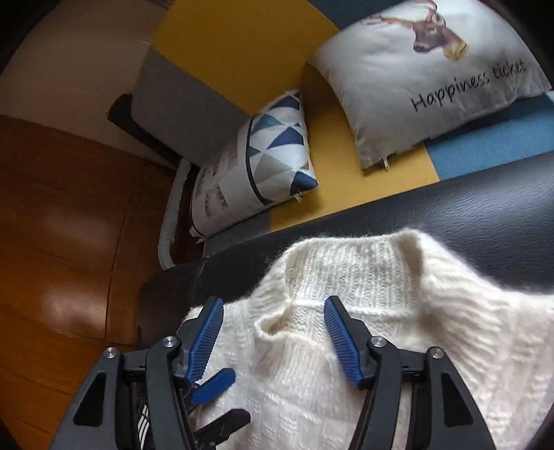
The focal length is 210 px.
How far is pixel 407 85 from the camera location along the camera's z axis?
0.679 feet

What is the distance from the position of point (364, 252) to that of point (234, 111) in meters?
0.633

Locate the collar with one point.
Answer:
(349, 273)

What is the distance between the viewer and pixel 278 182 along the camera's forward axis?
0.420 meters

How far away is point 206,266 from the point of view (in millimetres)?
320

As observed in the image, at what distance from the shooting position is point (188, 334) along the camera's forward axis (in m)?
0.079

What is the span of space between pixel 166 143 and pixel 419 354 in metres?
0.952

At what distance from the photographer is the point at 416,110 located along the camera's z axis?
222 millimetres

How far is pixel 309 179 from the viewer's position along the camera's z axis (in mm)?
389

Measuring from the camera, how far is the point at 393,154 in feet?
0.969

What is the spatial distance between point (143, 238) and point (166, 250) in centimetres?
55.2

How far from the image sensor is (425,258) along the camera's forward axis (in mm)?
78

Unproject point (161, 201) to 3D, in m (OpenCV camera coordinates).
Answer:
(-0.703, -0.249, 1.201)

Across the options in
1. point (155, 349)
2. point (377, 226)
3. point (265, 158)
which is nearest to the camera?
point (155, 349)

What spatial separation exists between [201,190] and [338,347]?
65.3 cm

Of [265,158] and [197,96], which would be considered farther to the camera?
[197,96]

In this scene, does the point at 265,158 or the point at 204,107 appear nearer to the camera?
the point at 265,158

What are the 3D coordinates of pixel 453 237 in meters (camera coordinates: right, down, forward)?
(0.100, -0.002, 0.086)
